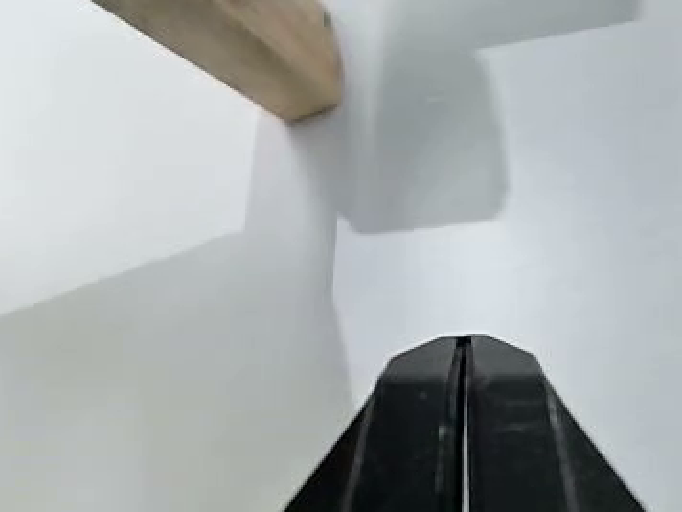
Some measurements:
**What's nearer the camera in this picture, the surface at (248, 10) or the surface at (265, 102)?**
The surface at (248, 10)

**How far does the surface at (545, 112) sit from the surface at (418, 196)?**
3.9 cm

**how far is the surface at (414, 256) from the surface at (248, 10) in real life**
6.7 cm

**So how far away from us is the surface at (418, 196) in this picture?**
15.2 cm

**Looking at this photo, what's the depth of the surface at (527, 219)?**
13.7 cm

